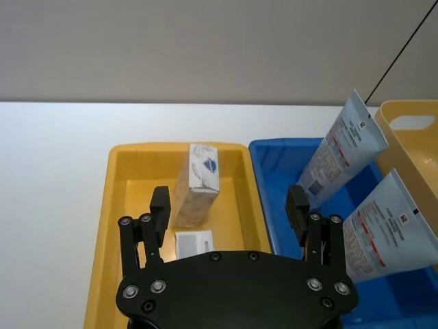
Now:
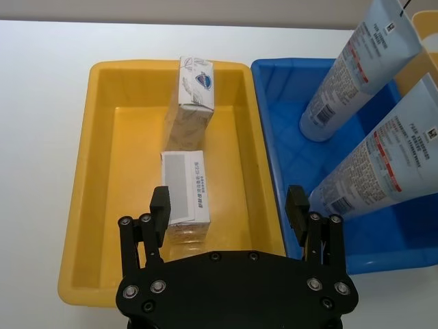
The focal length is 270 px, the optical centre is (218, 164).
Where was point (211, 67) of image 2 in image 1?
[216, 152]
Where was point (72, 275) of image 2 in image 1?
out of view
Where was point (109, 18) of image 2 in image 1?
[124, 100]
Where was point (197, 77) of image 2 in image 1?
[204, 163]
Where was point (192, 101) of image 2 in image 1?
[201, 185]
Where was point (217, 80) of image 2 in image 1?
[220, 159]
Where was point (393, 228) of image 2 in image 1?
[387, 293]
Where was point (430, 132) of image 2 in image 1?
[402, 217]
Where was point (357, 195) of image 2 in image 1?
[349, 266]
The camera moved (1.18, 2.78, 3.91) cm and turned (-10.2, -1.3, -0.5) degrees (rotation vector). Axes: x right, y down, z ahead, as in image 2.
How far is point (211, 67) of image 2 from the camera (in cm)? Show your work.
Same point in image 1: (216, 152)
Lens distortion: small
With the camera's turn undone = (216, 152) rotated by (10.2, 1.3, 0.5) degrees = (222, 103)
Parallax in y = 103 − 67 = 36 px
Pixels from centre = 103 − 164 = -61 px
Depth = (focal length × move down − pixels from centre × move ahead) ÷ parallax = (270 × 2.78 − (-61) × 3.91) ÷ 36 = (750.6 − (-238.51)) ÷ 36 = 989.11 ÷ 36 = 27.5 cm
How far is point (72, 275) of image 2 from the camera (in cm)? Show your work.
Same point in image 1: out of view, so can't triangulate
Depth by eye ≈ 21.4 cm
